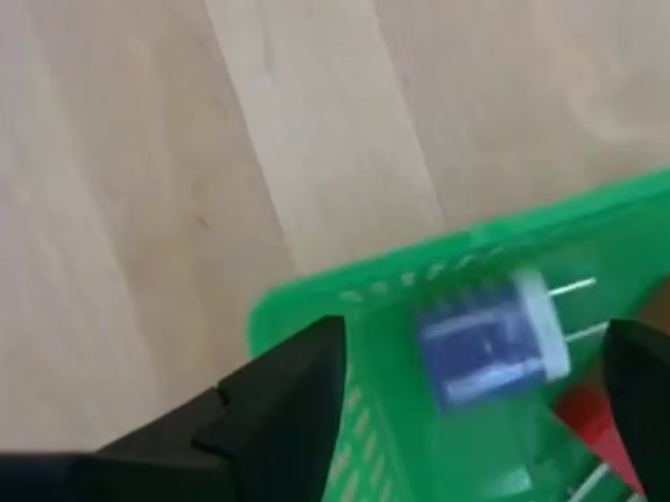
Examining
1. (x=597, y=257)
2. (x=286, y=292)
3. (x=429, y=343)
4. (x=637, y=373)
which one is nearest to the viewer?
(x=637, y=373)

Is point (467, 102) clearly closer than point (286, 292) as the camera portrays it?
No

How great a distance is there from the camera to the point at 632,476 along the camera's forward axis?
136mm

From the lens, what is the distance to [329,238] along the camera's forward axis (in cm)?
16.9

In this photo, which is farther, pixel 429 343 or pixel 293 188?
pixel 293 188

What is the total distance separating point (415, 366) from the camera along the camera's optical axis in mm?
166

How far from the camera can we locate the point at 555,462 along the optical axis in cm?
16.3

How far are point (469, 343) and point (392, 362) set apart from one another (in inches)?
1.38

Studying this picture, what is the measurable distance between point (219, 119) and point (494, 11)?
3.45 inches

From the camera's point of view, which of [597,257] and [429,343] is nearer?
[429,343]

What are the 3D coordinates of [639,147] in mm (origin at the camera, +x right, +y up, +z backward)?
(92, 31, -161)

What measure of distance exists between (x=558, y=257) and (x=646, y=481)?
0.087 meters

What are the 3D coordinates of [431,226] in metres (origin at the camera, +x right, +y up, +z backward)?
(0.029, 0.007, -0.166)

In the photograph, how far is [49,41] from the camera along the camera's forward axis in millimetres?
175

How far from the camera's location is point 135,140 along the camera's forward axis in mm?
174

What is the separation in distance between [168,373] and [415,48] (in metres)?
0.120

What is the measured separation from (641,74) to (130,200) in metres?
0.157

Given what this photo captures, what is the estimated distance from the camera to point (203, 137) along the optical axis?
17.2 centimetres

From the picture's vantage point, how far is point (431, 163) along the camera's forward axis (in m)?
0.166

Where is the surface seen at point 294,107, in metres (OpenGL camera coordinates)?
(-0.011, 0.042, -0.170)

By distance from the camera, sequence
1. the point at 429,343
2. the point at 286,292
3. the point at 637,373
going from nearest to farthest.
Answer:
the point at 637,373, the point at 286,292, the point at 429,343

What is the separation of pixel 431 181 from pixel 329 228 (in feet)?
0.108

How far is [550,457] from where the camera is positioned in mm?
163
